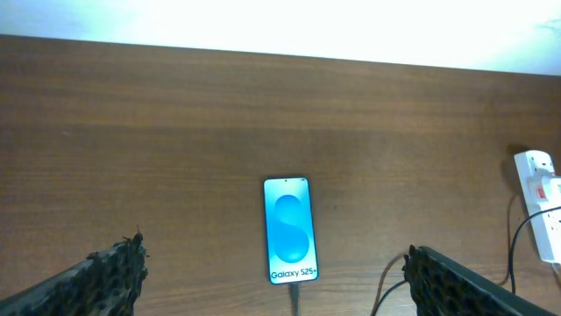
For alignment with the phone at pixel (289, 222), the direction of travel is right.
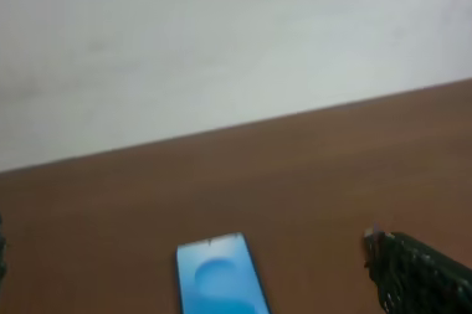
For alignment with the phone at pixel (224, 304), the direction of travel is right.
